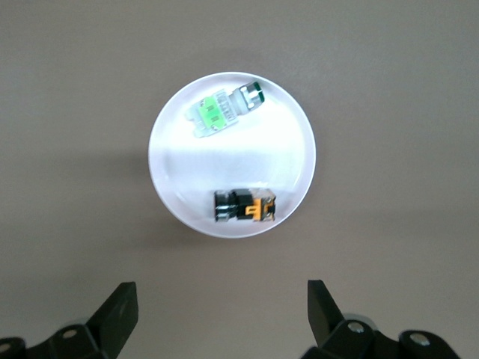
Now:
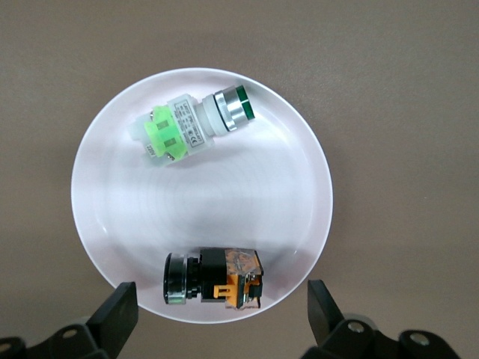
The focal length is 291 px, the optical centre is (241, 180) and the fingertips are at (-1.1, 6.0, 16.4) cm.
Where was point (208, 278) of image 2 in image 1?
[242, 202]
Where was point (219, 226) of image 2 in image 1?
[244, 174]
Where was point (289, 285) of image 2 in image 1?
[291, 207]
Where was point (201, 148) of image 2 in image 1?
[234, 121]
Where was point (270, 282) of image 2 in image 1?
[279, 205]
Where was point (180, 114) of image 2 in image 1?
[221, 101]
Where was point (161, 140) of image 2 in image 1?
[209, 118]
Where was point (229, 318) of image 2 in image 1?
[254, 231]
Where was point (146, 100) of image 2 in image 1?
[194, 94]
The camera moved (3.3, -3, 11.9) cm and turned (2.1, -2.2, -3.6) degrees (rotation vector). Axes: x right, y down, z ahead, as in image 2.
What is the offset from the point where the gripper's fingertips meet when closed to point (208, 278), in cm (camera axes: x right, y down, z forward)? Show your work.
Same point in image 1: (242, 202)
Lens distortion: small
With the camera's turn undone = (242, 202) rotated by (-2.1, 2.2, 3.6) degrees = (251, 213)
Shift in y = 213 − 278 = -65 px
Pixels from centre = 213 − 180 = 33 px
Depth = (focal length × move down − pixels from centre × move ahead) / shift = (291 × (-3) − 33 × 11.9) / (-65) = (-873 − 392.7) / (-65) = -1265.7 / (-65) = 19.5 cm
Right of the camera = (x − centre x) × depth / focal length = (208 − 241) × 19.5 / 291 = -2.2 cm
Down from the camera = (y − centre y) × depth / focal length = (278 − 180) × 19.5 / 291 = 6.6 cm
Offset = (right, down, depth) − fingertips = (-2.2, 6.6, 19.5) − (-1.1, 6.0, 16.4) = (-1.1, 0.6, 3.1) cm
Is that point where the fingertips would close? no
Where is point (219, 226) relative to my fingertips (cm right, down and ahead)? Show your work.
Same point in image 1: (244, 174)
Lens distortion: small
With the camera's turn undone = (244, 174) rotated by (-2.1, 2.2, 3.6) degrees = (255, 185)
Shift in y = 185 − 226 = -41 px
Pixels from centre = 185 − 180 = 5 px
Depth = (focal length × move down − pixels from centre × move ahead) / shift = (291 × (-3) − 5 × 11.9) / (-41) = (-873 − 59.5) / (-41) = -932.5 / (-41) = 22.7 cm
Right of the camera = (x − centre x) × depth / focal length = (219 − 241) × 22.7 / 291 = -1.7 cm
Down from the camera = (y − centre y) × depth / focal length = (226 − 180) × 22.7 / 291 = 3.6 cm
Offset = (right, down, depth) − fingertips = (-1.7, 3.6, 22.7) − (-1.1, 6.0, 16.4) = (-0.6, -2.4, 6.3) cm
Is that point where the fingertips would close? no
